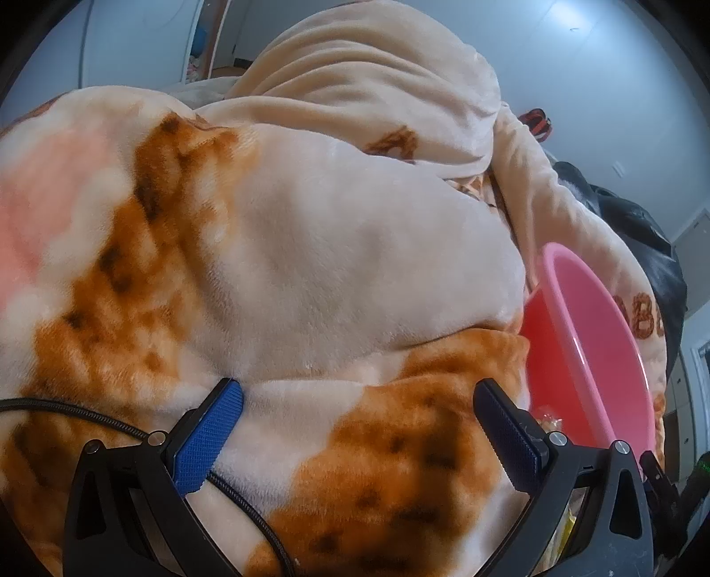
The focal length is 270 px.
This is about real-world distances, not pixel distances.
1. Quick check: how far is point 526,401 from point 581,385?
4.8 centimeters
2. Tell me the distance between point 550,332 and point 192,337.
22.4 centimeters
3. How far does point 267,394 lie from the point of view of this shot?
9.8 centimeters
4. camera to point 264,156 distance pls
8.5 centimeters
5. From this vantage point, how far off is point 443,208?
12.7 centimeters
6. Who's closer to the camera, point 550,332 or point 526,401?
Point 526,401
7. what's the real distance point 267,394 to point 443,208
11.8 centimeters
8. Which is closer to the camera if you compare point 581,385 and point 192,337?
Point 192,337
